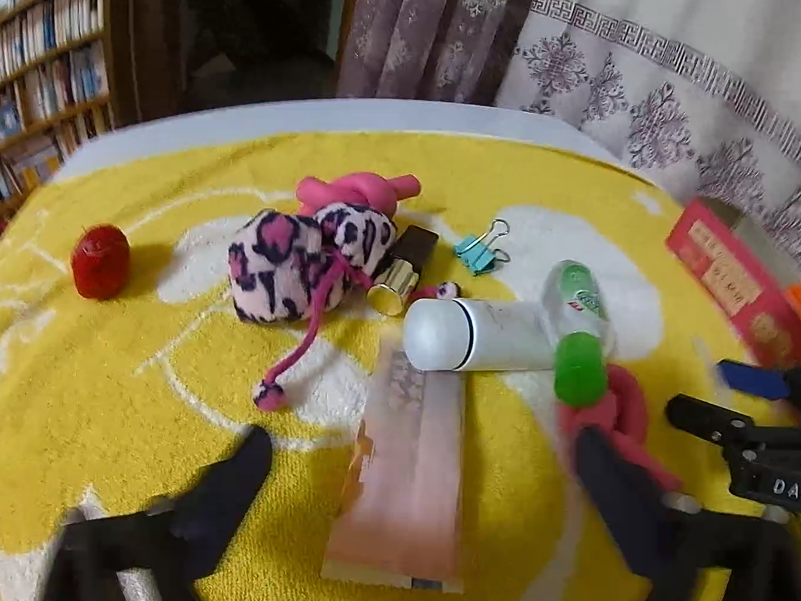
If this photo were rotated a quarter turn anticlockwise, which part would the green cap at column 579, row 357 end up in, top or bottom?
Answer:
top
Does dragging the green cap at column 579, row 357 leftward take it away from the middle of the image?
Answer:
no
